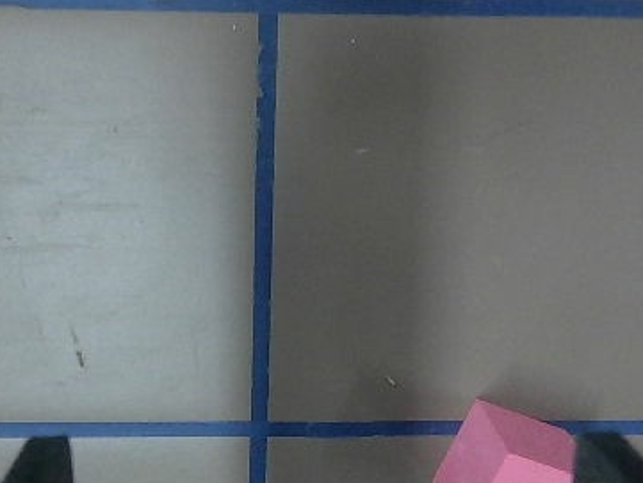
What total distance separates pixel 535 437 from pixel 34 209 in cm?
30.0

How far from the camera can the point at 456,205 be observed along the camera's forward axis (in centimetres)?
45.8

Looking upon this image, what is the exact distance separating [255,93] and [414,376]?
186 mm

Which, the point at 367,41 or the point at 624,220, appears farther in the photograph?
the point at 624,220

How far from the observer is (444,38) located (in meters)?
0.432

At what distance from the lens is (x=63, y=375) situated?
0.463 meters

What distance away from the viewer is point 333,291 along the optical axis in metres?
0.465

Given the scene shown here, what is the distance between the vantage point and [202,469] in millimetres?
488

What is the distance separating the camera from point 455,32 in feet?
1.417

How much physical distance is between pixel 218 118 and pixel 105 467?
21.6cm

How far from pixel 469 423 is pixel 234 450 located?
138 mm

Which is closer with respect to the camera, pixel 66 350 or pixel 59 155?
pixel 59 155

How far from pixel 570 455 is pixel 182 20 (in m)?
0.312

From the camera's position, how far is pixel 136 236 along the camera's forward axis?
444 millimetres

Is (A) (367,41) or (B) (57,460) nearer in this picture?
(B) (57,460)

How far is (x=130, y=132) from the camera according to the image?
429 mm

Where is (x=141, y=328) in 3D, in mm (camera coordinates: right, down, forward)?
(-100, 49, 460)

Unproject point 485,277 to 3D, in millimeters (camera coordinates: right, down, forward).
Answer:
(91, 20, 471)

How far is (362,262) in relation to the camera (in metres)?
0.462

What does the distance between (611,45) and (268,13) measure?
7.02 inches

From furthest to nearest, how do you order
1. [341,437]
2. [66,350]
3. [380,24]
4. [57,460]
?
[341,437], [66,350], [380,24], [57,460]

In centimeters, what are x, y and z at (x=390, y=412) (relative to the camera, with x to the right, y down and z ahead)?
(4.0, 10.0, 48.9)

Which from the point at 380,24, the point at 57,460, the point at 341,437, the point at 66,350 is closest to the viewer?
the point at 57,460
